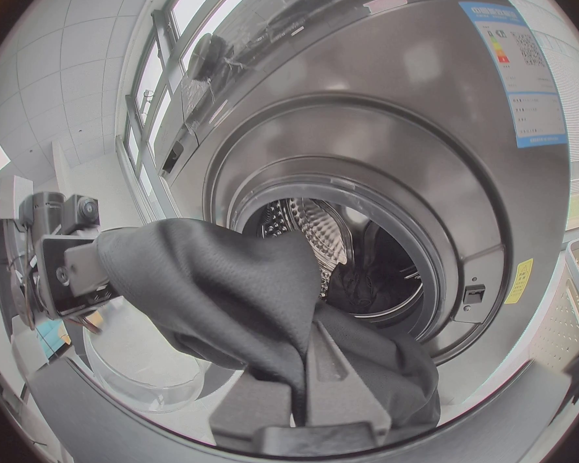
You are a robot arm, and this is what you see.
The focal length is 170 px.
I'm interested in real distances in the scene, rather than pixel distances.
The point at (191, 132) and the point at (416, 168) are 10.7 in apart.
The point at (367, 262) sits 18.6 in from the camera.
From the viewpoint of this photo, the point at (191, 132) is 7.8 in away.
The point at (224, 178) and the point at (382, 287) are 16.4 in apart.
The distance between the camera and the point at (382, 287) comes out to 14.8 in.
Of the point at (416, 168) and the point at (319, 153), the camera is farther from the point at (319, 153).
